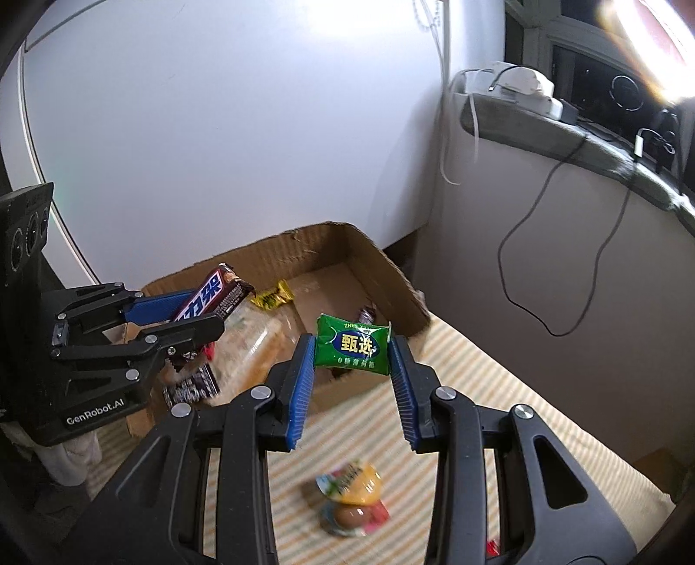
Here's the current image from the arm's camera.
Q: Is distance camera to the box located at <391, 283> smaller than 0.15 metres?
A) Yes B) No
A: B) No
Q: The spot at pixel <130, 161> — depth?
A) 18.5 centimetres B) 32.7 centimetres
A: A) 18.5 centimetres
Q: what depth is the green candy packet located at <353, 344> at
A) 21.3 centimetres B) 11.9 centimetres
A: B) 11.9 centimetres
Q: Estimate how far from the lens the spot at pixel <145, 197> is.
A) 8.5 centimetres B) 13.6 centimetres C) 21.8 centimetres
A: C) 21.8 centimetres
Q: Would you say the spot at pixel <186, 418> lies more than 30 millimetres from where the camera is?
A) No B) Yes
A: B) Yes
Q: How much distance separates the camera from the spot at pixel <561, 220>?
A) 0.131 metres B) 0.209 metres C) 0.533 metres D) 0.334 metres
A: D) 0.334 metres
